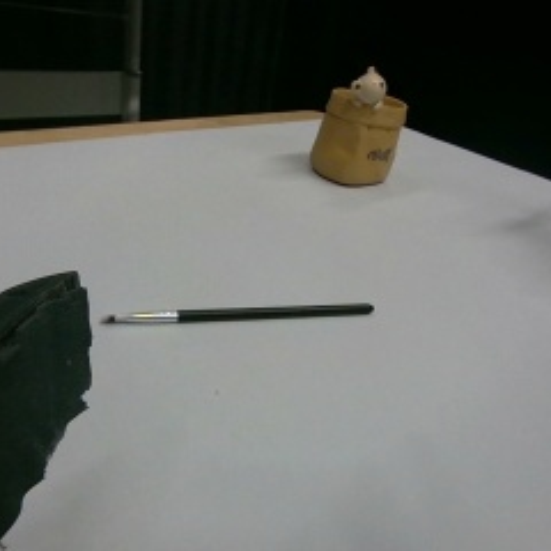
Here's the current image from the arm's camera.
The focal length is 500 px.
1. which is nearer, the tan pot located at 354,143 or the thin black paintbrush located at 242,313
thin black paintbrush
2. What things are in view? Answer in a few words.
Brush, tan pot with small figure, dark green object, white-topped table.
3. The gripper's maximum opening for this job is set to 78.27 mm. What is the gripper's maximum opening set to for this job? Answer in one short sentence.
The gripper's maximum opening is set to 78.27 mm.
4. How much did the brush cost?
I can't tell the brush's price from the photo.
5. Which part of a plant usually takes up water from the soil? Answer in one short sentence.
The roots usually take up water from the soil.
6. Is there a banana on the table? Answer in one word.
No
